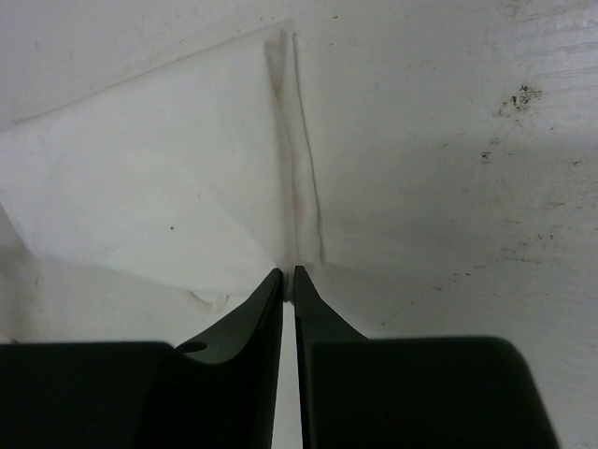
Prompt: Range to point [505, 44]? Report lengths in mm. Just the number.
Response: 106

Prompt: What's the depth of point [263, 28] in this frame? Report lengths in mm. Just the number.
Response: 155

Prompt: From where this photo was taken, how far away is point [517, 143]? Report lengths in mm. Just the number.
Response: 110

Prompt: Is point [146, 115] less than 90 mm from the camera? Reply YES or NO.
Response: NO

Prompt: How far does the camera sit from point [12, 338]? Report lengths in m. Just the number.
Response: 0.516

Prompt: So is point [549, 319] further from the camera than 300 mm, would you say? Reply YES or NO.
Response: NO

